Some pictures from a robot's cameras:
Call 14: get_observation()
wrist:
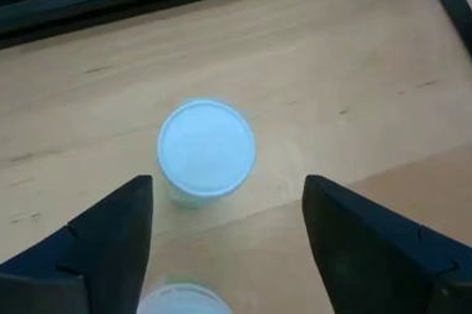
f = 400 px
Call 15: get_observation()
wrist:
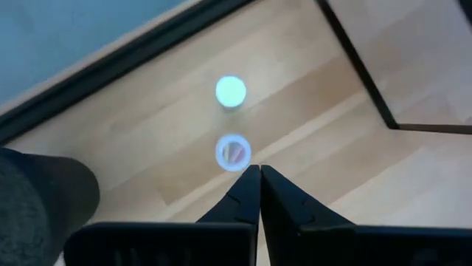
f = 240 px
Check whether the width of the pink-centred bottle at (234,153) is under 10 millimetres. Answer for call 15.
nope
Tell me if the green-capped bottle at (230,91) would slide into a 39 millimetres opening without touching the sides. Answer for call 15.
yep
